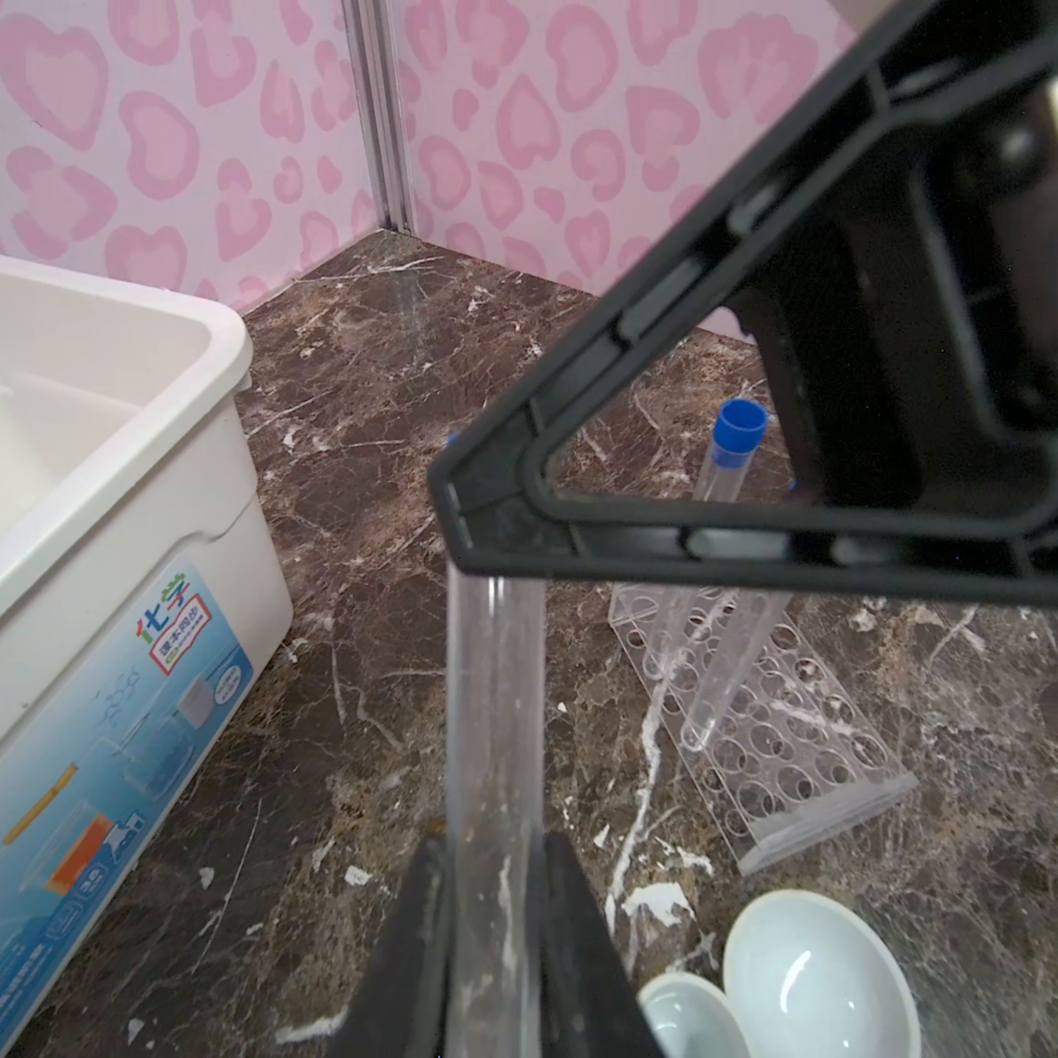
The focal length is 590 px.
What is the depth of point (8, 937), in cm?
20.6
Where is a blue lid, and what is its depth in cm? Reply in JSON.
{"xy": [739, 431], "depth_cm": 19.3}
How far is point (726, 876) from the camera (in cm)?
25.9
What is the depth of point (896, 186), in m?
0.066
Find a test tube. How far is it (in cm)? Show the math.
Position in the image: (498, 802)
Edges: (446, 811), (541, 812)
Span in the image = √((541 - 446)² + (812 - 811)²) = 95 px
Real span ≈ 1.4 cm
Depth = focal length × real span / span in the image = 590 × 1.4 / 95 = 8.7 cm
